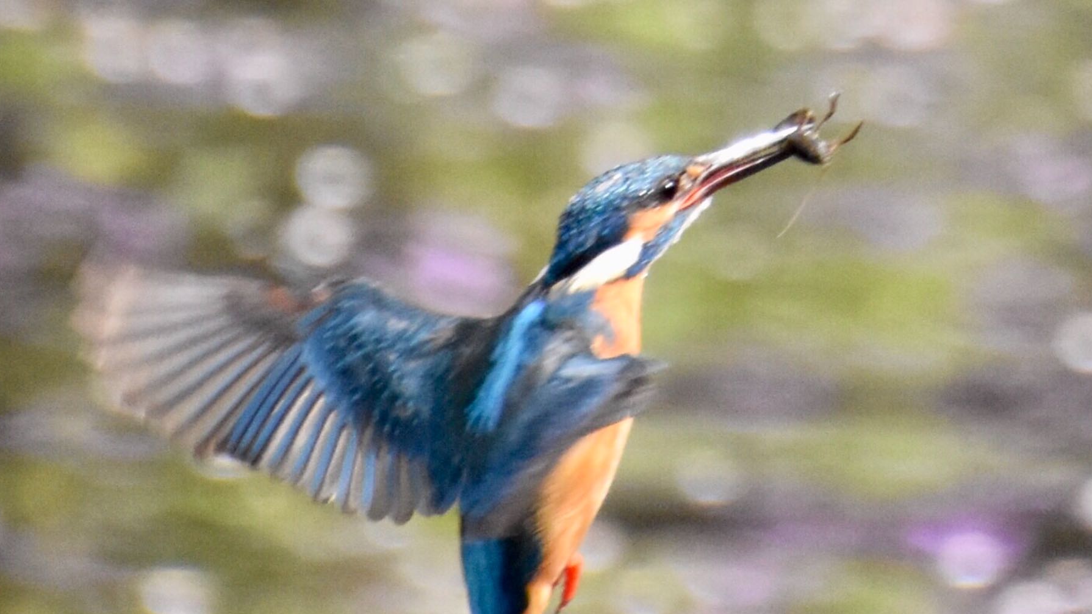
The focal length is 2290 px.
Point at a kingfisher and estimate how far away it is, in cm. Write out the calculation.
Location: (431, 383)
Edges: (125, 408), (856, 127)
Size in the image = sqrt((856 - 125)^2 + (408 - 127)^2) = 783 px
Real size: about 15.5 cm
Distance = focal length * real size / size in the image = 2290 * 15.5 / 783 = 45.3 cm
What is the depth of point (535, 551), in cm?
42.0
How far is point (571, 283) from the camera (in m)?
0.439
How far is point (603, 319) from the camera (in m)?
0.432
